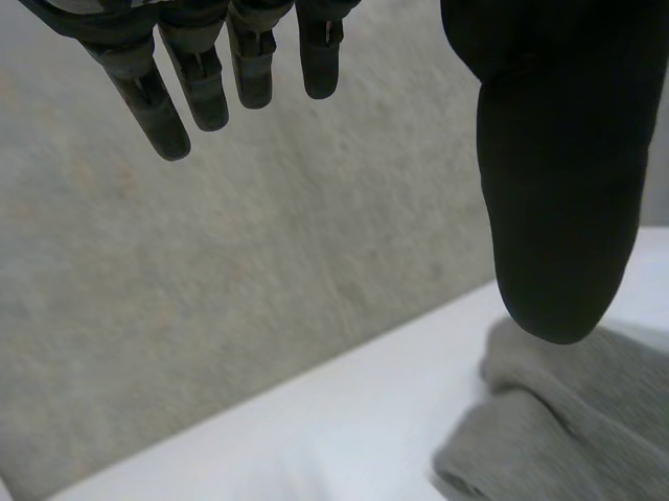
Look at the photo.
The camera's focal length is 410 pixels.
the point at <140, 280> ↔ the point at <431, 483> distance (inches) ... 19.8
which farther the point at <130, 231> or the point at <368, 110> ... point at <368, 110>
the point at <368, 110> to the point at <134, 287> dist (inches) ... 19.7
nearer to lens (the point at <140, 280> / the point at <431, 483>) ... point at <431, 483>
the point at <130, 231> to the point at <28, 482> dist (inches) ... 16.1
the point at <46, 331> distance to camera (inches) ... 24.0
